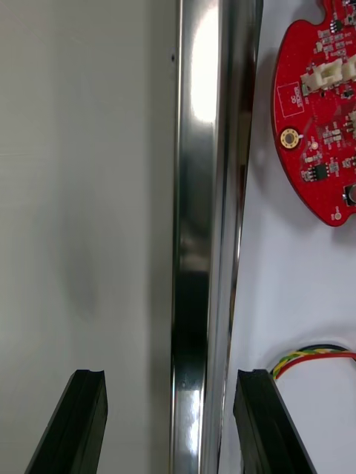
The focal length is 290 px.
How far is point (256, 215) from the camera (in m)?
0.111
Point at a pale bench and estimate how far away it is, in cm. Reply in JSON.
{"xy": [82, 184], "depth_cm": 11.0}
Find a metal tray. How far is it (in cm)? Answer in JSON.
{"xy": [200, 221], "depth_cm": 8.2}
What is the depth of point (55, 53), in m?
0.100
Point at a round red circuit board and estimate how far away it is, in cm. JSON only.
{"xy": [319, 112], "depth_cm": 9.1}
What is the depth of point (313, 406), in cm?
13.1
